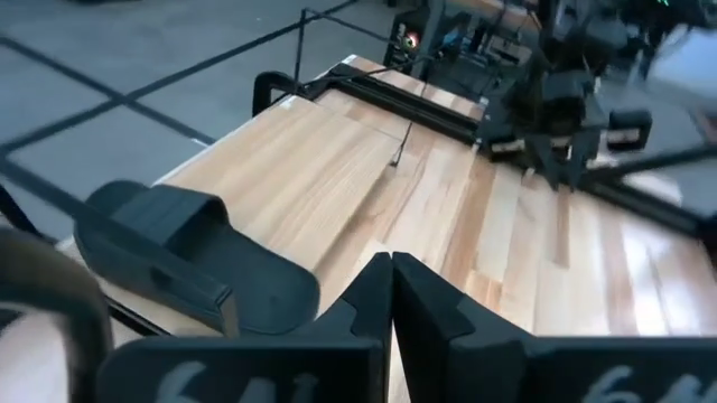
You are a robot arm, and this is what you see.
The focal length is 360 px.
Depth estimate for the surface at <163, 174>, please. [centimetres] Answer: 157.5 cm
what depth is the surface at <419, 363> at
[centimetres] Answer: 7.6 cm
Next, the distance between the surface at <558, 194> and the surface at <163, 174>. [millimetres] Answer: 1538 mm
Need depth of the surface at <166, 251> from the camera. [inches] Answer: 10.6 in
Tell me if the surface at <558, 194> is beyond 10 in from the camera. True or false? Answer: true
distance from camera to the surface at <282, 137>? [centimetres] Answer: 51.0 cm
